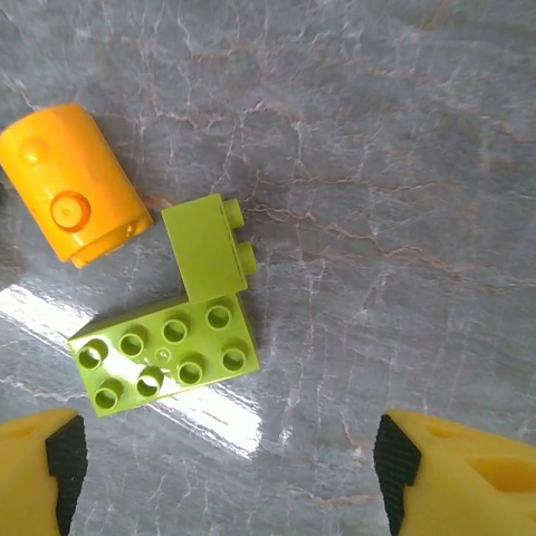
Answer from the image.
With x increasing to the right across the image, is the x-coordinate of the small green brick @ (204, 249) less than that of the orange cylinder @ (70, 182)?
No.
If someone at the camera is told to take the leftmost of the two, which do they pick, the orange cylinder @ (70, 182) or the small green brick @ (204, 249)?
The orange cylinder.
